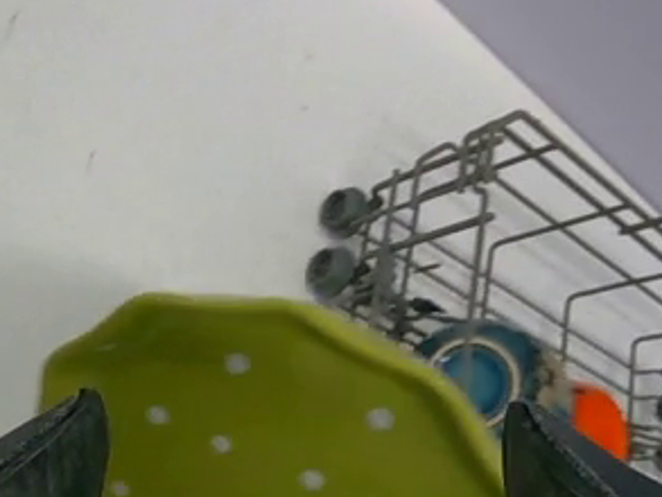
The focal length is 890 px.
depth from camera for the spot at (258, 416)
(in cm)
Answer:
27.8 centimetres
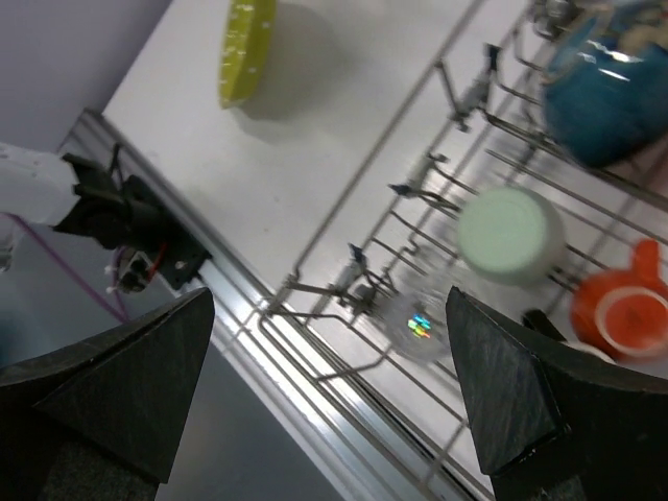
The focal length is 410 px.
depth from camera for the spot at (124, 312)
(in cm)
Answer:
57.9 centimetres
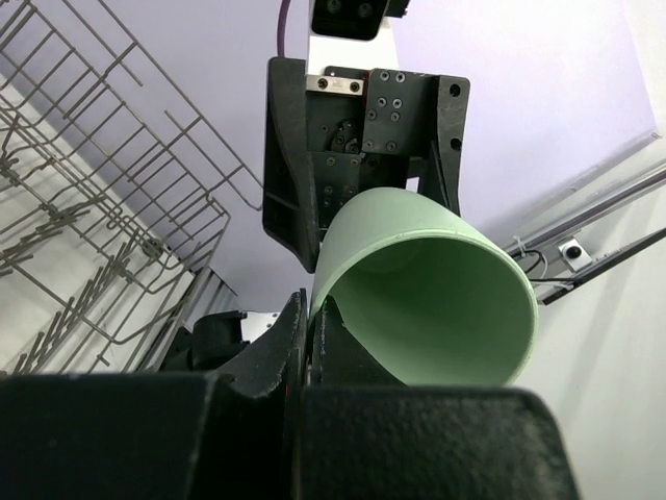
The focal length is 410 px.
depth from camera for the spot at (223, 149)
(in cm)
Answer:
72.4 centimetres
